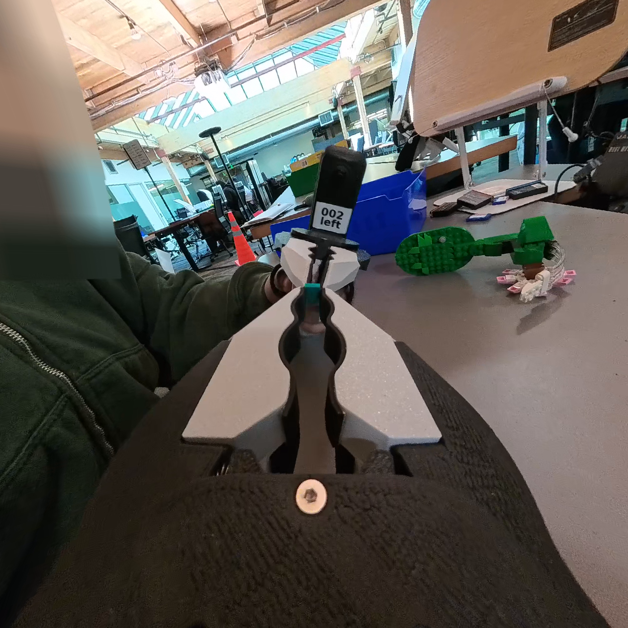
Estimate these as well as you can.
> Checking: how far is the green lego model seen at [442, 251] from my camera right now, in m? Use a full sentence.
The z-distance from the camera to the green lego model seen at [442, 251] is 0.338 metres.
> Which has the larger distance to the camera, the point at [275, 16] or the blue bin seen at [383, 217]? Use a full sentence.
In this photo, of the point at [275, 16] and the blue bin seen at [383, 217], the more distant one is the point at [275, 16].
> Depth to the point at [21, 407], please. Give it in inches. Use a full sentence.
The point at [21, 407] lies at roughly 7.2 inches from the camera.
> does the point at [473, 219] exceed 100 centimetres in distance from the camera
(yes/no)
no
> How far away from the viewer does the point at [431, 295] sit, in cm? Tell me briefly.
The point at [431, 295] sits 32.6 centimetres from the camera.
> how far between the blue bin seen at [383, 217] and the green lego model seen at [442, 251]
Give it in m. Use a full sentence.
The blue bin seen at [383, 217] and the green lego model seen at [442, 251] are 0.138 metres apart.
